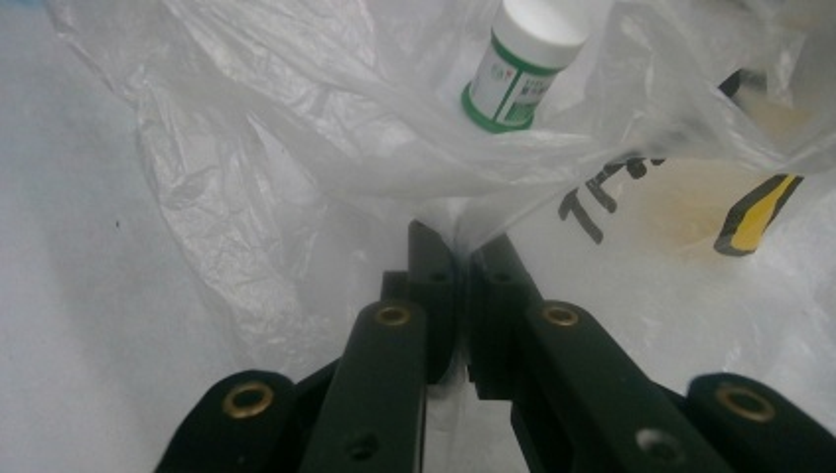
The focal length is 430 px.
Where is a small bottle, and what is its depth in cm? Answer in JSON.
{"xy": [541, 28], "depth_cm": 17.1}
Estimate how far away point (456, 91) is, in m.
0.222
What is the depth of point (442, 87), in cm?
22.1
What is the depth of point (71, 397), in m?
0.119
